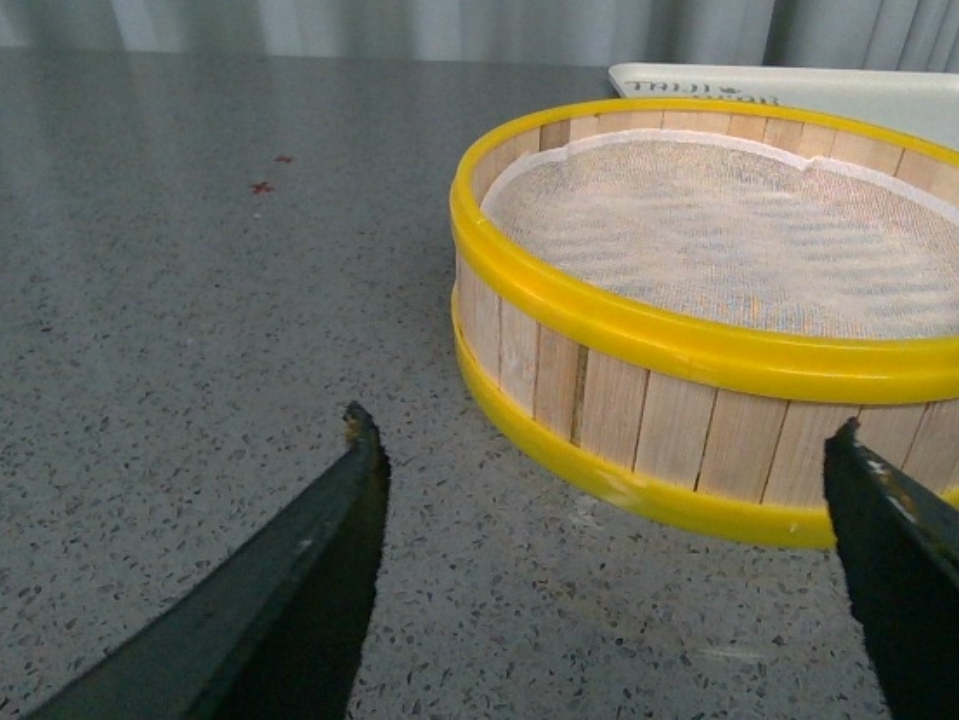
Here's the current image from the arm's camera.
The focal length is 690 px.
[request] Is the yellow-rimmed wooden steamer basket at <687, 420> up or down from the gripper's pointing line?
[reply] Go down.
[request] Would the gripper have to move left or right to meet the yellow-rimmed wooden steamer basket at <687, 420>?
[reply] Should be right.
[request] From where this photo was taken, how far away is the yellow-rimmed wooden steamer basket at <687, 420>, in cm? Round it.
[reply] Around 18 centimeters.
